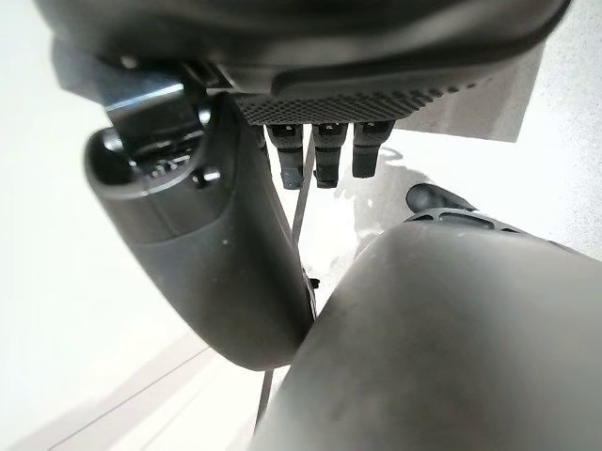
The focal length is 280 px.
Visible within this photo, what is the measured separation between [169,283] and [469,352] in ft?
0.22

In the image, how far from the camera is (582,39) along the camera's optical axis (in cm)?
46.4

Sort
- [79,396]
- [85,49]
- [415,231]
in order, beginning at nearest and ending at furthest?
[85,49]
[415,231]
[79,396]

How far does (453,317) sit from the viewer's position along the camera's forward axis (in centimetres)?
6.9

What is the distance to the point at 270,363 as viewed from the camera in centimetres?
8.7

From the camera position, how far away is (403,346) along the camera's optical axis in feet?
0.21

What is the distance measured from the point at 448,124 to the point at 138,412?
0.67m

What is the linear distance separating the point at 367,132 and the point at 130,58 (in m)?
0.10

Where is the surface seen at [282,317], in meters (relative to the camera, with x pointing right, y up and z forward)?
(-0.005, -0.022, 0.077)

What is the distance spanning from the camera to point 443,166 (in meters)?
0.56

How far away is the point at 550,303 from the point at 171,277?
94 mm

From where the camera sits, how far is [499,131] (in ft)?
1.72

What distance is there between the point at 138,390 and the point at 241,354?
0.34m

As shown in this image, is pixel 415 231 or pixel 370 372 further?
pixel 415 231

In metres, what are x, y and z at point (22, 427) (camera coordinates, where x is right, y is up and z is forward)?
(-0.228, -0.157, 0.227)

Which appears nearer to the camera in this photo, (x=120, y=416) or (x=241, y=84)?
(x=241, y=84)

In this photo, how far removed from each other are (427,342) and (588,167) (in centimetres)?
65.6

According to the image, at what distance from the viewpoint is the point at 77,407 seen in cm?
27.0

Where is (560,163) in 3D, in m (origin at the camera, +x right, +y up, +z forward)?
(0.465, 0.131, 0.505)

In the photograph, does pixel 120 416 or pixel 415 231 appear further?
pixel 120 416

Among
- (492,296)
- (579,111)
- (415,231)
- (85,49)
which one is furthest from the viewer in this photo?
(579,111)

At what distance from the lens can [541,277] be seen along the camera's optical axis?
0.274 ft

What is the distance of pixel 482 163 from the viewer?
1.771ft
